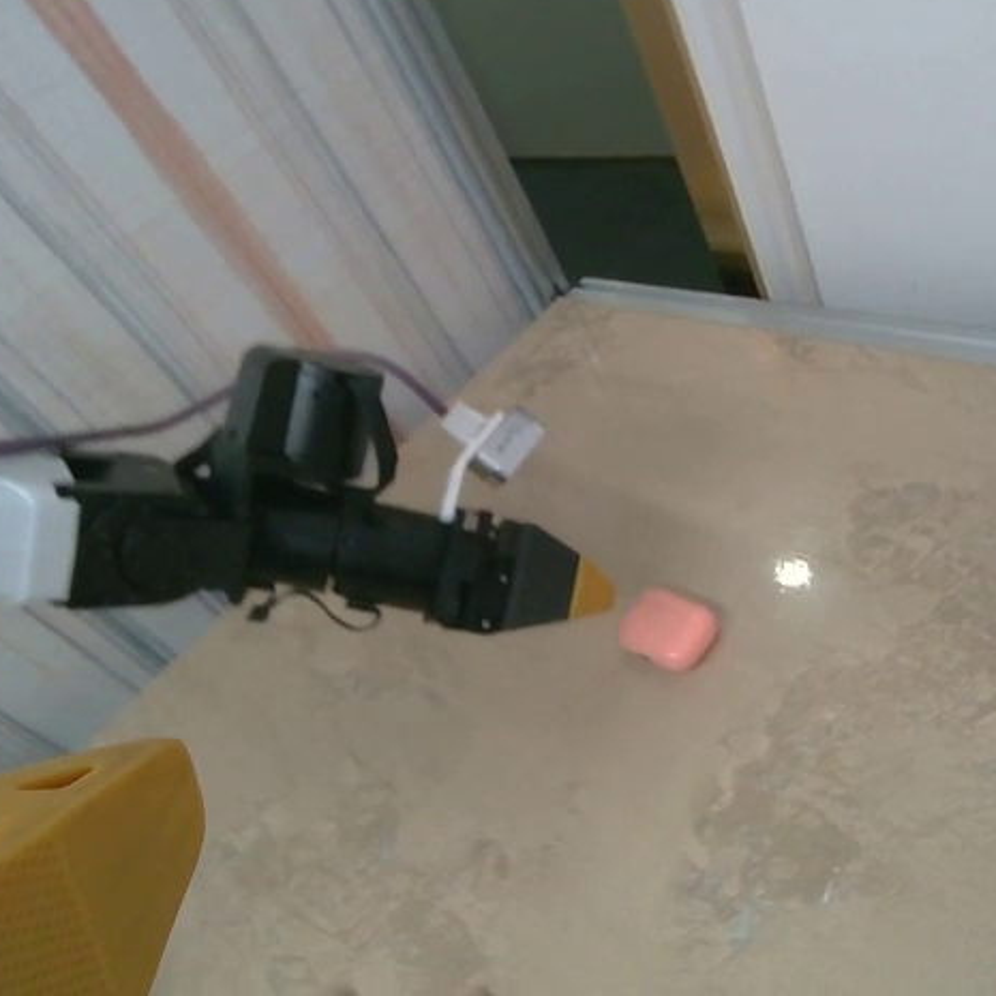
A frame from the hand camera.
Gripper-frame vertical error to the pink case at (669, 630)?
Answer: 9.5 inches down.
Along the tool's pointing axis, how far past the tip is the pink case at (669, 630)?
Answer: 13.7 inches.
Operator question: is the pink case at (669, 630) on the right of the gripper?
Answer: Yep.
